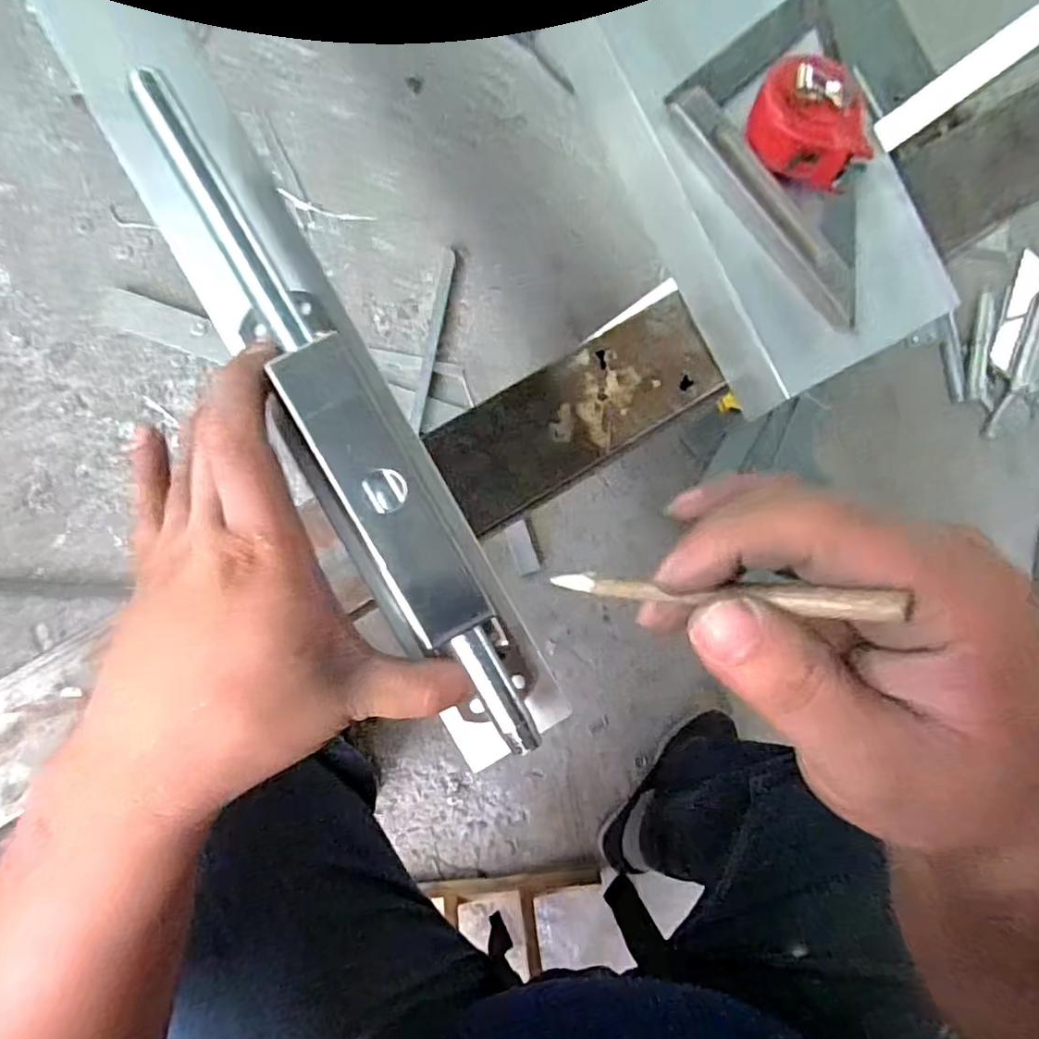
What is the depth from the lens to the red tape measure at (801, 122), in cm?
36.0
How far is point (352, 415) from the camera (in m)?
0.206
